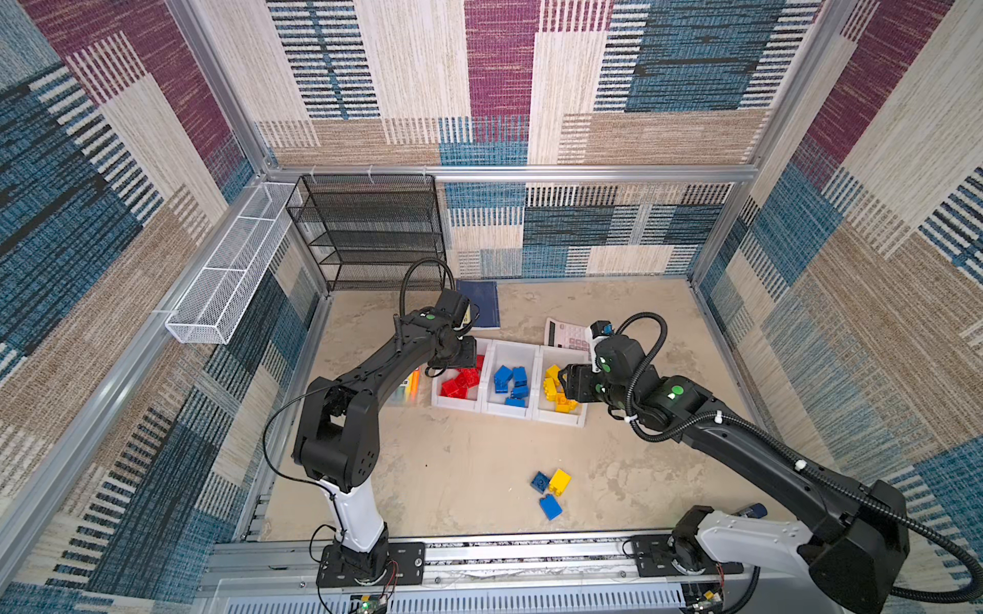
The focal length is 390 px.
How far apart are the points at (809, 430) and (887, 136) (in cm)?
57.3
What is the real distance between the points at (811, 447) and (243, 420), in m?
1.236
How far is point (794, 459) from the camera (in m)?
0.454
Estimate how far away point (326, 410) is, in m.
0.534
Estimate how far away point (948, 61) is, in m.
0.556
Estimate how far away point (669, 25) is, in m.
0.738
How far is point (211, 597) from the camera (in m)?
0.722
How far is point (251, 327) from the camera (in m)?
0.903
